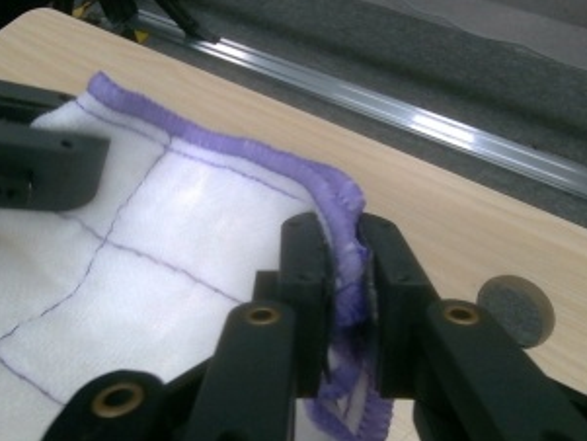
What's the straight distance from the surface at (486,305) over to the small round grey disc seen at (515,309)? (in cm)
~2.0 centimetres.
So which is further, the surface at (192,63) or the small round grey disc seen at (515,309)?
The surface at (192,63).
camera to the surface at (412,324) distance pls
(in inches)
~2.9 inches.
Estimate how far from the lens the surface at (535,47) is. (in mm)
~1258 millimetres.
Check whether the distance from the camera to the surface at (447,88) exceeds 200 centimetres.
No.
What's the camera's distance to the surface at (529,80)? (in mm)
~1195 millimetres.
